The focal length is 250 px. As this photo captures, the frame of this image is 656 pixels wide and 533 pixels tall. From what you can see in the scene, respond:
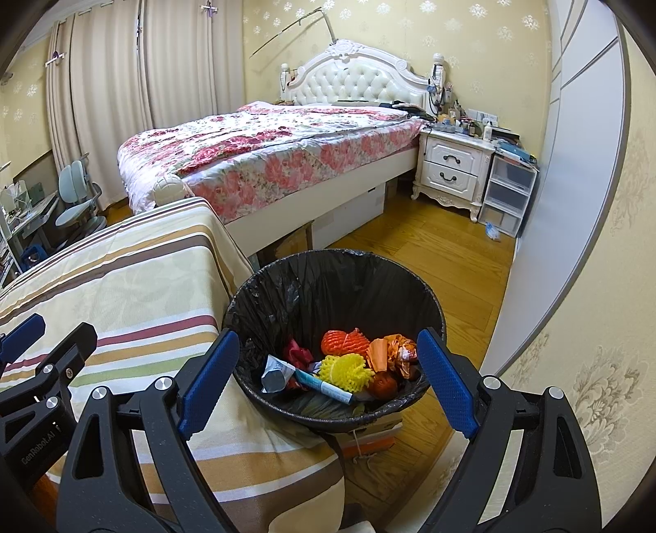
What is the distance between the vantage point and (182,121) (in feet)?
7.221

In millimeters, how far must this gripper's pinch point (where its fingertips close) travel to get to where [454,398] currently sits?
73

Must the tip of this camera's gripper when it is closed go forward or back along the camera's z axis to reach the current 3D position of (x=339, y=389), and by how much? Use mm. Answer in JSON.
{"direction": "forward", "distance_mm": 158}

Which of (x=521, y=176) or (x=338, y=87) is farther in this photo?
(x=338, y=87)

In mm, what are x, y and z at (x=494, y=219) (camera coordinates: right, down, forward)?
(1159, -315, 1481)

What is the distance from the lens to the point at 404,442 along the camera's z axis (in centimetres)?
59.6

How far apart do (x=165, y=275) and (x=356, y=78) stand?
7.876 ft

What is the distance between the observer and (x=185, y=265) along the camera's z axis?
0.265 m

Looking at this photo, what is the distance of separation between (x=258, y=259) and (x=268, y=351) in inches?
29.68

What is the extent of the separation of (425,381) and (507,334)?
60.9 centimetres

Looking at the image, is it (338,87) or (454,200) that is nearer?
(454,200)

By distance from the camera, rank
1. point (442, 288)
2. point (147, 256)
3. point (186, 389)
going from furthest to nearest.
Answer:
point (442, 288), point (147, 256), point (186, 389)

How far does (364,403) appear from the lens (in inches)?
11.37

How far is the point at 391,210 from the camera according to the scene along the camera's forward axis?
167.7cm

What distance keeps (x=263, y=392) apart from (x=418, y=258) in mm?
1174

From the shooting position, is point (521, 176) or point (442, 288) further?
point (521, 176)

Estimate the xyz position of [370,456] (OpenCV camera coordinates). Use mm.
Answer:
(119, 553, 566)

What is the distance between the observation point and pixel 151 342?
0.180m

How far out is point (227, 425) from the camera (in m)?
0.138

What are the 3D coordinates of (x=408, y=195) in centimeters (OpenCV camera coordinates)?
(62.5, -54.6, 187.0)

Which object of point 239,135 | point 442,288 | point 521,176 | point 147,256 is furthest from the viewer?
point 521,176

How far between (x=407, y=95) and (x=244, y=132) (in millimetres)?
1517

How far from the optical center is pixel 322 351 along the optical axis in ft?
1.156

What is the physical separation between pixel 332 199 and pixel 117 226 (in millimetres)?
924

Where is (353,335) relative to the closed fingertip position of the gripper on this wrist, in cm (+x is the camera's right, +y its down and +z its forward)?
(3.5, 6.8, 23.4)

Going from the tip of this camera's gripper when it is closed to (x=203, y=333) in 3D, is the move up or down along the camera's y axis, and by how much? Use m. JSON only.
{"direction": "down", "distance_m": 0.023}

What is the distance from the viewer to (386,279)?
1.226 feet
